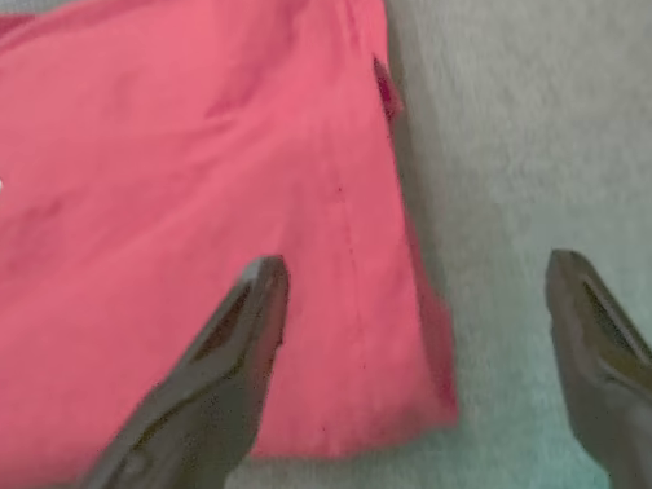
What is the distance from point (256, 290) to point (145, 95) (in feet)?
0.49

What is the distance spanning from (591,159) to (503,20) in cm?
6.8

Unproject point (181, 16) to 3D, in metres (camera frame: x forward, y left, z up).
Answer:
(0.263, 0.058, 0.092)

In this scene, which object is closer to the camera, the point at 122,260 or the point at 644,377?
the point at 644,377

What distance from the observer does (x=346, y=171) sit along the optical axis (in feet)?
0.46

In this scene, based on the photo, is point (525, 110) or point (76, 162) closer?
point (525, 110)

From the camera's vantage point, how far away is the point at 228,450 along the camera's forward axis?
8.3 centimetres

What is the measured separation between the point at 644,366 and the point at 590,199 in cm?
7.5

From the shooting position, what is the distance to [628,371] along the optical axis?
0.07 meters

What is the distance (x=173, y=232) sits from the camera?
0.15m

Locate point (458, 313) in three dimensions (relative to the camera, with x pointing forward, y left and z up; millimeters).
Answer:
(135, -29, -15)

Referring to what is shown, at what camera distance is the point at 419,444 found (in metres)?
0.12

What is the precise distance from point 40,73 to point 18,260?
0.11m

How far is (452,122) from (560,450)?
94 millimetres

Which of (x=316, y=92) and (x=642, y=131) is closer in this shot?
(x=642, y=131)

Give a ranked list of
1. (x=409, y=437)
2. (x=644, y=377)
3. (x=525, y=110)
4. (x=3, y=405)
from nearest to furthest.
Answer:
(x=644, y=377) → (x=409, y=437) → (x=3, y=405) → (x=525, y=110)

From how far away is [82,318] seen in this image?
15.0 centimetres

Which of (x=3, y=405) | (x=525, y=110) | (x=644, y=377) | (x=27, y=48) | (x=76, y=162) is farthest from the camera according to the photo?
(x=27, y=48)

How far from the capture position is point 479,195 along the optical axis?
0.501 feet

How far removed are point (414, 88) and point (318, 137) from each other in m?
0.05

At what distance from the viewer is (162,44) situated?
0.25 metres

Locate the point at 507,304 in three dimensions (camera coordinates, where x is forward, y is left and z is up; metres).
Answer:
(0.133, -0.039, -0.013)

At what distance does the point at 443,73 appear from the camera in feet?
0.61
